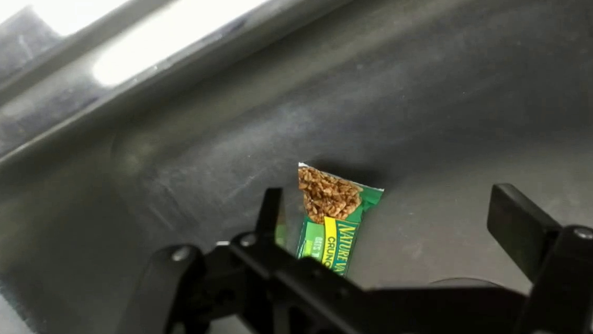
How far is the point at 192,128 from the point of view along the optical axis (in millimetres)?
278

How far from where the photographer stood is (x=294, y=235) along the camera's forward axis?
0.30 meters

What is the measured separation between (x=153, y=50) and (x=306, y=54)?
5.02 inches

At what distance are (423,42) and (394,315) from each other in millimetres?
194

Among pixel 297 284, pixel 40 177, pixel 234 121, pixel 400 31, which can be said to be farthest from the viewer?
pixel 234 121

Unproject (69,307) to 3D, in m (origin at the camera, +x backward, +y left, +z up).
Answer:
(-0.224, 0.127, -0.079)

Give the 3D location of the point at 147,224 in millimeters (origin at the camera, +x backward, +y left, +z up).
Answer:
(-294, 111, -43)

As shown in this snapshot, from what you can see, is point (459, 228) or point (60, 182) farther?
point (459, 228)

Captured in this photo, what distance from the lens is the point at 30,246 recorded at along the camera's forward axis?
0.21 meters

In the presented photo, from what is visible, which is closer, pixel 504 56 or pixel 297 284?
pixel 297 284

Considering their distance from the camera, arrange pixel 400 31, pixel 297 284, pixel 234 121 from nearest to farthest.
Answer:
pixel 297 284, pixel 400 31, pixel 234 121

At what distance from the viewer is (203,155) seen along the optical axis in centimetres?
28.7

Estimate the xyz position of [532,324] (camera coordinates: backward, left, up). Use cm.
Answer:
(-7.1, -4.5, -3.0)

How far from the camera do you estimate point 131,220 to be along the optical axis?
28.3 cm

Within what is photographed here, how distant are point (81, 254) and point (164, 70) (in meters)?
0.15

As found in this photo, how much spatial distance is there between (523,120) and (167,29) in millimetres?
217

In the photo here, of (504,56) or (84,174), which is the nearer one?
(504,56)

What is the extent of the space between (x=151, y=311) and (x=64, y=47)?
0.316 ft

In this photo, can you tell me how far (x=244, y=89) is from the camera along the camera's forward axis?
0.26 metres

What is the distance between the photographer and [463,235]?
279 millimetres

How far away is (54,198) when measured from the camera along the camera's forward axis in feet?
0.73

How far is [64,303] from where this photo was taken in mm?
222

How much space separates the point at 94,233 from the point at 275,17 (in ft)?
0.63
